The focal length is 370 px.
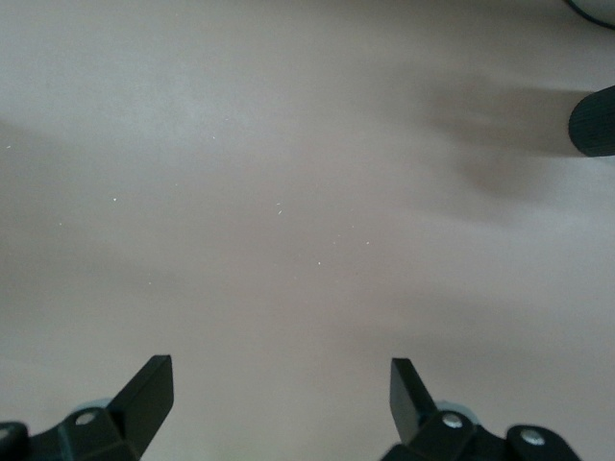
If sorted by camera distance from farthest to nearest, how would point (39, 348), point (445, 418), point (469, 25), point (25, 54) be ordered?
point (39, 348) > point (25, 54) > point (469, 25) > point (445, 418)

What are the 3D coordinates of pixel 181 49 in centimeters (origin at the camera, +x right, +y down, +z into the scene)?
(-19.8, -28.1, 56.8)

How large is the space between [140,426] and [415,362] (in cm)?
56.8

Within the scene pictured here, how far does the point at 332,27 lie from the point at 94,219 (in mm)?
486

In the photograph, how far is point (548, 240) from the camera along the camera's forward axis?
579mm

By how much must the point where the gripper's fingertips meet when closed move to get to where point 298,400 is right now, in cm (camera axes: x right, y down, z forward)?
(-0.9, 23.1, 47.3)

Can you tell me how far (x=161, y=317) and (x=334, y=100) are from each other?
0.455 m

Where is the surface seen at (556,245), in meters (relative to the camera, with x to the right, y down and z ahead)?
(0.388, 0.021, 0.580)

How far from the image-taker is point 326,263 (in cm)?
60.1

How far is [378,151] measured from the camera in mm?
573

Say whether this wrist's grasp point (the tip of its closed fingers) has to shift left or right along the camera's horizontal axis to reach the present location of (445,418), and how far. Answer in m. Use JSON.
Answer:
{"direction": "right", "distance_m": 0.050}

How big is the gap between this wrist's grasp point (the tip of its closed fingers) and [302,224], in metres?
0.437

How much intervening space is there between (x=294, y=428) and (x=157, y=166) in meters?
0.501

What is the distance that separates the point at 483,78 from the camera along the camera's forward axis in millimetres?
552

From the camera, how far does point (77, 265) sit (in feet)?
2.044

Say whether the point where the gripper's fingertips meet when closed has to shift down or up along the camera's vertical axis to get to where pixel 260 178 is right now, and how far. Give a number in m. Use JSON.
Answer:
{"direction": "up", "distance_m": 0.145}

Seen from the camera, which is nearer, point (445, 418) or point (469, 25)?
point (445, 418)

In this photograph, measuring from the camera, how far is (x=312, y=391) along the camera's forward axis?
24.91 inches

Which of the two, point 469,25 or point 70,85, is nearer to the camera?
point 469,25

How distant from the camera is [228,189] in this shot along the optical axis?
593 mm

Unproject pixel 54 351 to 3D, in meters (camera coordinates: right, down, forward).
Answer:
(-0.449, 0.209, 0.647)

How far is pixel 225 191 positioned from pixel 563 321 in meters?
0.583

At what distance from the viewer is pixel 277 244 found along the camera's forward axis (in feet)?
1.971

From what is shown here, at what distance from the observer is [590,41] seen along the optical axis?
1.769 ft

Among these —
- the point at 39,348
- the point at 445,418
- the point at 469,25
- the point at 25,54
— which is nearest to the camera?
the point at 445,418

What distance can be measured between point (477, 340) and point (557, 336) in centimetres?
13.0

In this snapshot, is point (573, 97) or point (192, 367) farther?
point (192, 367)
